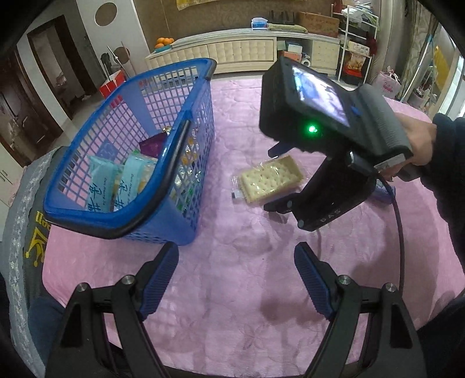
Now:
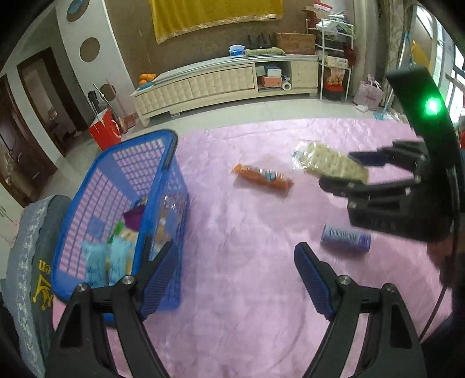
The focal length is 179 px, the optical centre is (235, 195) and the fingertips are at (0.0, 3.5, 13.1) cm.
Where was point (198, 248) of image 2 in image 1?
[222, 176]
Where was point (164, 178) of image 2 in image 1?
[201, 93]
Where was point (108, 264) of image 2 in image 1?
[117, 185]
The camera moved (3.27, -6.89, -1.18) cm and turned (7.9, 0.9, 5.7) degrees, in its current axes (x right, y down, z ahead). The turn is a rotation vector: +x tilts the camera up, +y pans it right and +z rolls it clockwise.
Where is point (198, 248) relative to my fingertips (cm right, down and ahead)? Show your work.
Match in image 1: (222, 176)
Lens distortion: small
With the camera's turn undone = (222, 176) rotated by (-7.9, -0.9, -5.7) degrees = (219, 202)
Disparity in y = 202 − 248 = -46 px
Pixels from centre = 202 − 195 = 7 px
Depth = (focal length × move down − pixels from centre × move ahead) ÷ disparity = (179 × (-6.89) − 7 × (-1.18)) ÷ (-46) = (-1233.31 − (-8.26)) ÷ (-46) = -1225.05 ÷ (-46) = 26.6 cm
Right of the camera ≈ -5.7 cm
Down from the camera ≈ 8.2 cm
Offset = (right, down, depth) − fingertips = (-5.7, 8.2, 26.6) − (0.0, 3.5, 13.1) = (-5.7, 4.7, 13.5) cm
Between the fingers? no
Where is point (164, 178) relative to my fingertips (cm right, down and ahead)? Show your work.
Match in image 1: (201, 93)
Lens distortion: too large to triangulate
Depth ≈ 17.9 cm
Right of the camera ≈ -7.5 cm
Down from the camera ≈ -1.8 cm
Offset = (right, down, depth) − fingertips = (-7.5, -1.8, 17.9) − (0.0, 3.5, 13.1) = (-7.5, -5.3, 4.8) cm
Between the fingers? no
